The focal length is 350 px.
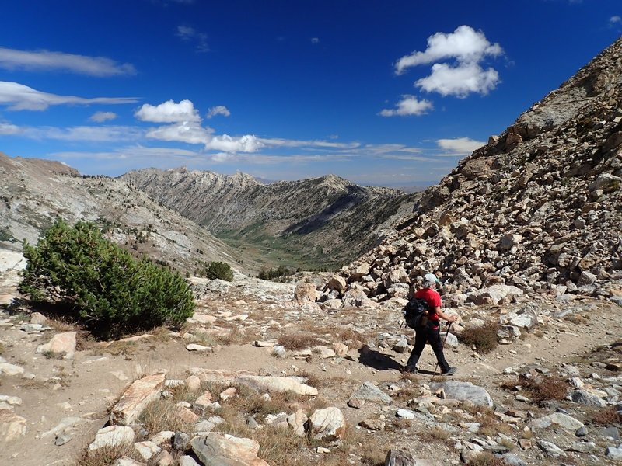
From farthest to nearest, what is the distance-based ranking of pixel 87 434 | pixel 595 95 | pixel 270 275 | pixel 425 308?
pixel 270 275
pixel 595 95
pixel 425 308
pixel 87 434

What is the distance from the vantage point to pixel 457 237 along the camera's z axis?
69.5ft

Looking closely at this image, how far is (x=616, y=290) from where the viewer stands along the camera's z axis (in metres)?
13.3

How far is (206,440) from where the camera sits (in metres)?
4.91

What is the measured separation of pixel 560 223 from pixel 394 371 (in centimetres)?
1373

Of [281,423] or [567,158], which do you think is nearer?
[281,423]

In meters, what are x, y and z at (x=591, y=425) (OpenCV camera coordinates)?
(5.04, 3.46, 6.23)

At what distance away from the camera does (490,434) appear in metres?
6.02

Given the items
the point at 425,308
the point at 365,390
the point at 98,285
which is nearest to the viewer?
the point at 365,390

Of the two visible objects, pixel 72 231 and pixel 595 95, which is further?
pixel 595 95

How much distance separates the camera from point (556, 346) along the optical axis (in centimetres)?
1073

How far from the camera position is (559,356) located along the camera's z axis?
10164 millimetres

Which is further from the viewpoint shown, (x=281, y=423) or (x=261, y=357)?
(x=261, y=357)

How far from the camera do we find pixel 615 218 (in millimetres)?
15695

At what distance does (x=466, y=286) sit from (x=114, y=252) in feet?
50.4

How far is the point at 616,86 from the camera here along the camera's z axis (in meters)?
27.3

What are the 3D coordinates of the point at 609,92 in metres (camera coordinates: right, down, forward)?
(23.25, -10.94, 27.05)

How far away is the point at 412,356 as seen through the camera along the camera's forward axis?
9.68m

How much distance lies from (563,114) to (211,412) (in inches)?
1324

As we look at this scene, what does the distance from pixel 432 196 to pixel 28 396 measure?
27758 mm

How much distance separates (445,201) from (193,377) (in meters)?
24.3

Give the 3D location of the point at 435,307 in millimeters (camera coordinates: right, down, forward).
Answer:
(3343, 2022, 9352)

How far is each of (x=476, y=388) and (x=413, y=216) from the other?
75.9ft
